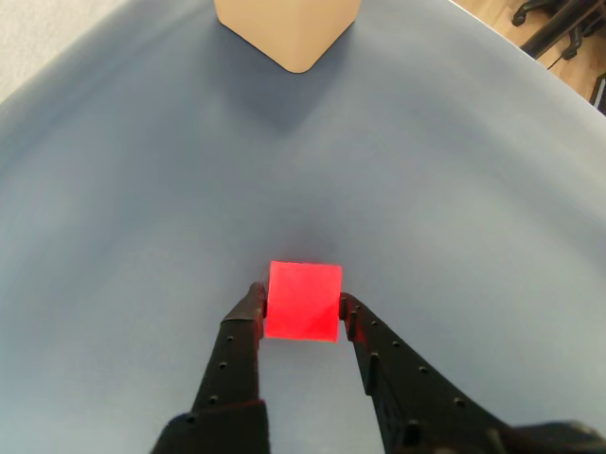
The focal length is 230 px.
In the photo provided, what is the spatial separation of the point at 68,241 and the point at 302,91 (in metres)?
0.192

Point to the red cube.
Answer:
(303, 300)

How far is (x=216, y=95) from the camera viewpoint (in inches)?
6.92

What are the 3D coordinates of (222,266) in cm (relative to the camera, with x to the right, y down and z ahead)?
(-4.9, 2.6, 15.5)

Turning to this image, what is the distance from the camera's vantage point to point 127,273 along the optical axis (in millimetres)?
147

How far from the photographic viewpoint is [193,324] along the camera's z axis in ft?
0.480

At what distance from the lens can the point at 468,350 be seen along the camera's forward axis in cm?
15.8

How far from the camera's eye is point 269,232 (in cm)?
16.1

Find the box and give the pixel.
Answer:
(287, 28)

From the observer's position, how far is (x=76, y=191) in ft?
0.500

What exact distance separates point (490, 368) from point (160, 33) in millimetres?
346

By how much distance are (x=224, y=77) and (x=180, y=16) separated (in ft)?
0.216

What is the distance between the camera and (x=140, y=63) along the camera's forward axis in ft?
0.570

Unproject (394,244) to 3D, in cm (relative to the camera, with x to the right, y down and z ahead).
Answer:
(7.0, 1.3, 16.7)

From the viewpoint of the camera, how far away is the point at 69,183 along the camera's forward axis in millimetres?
153
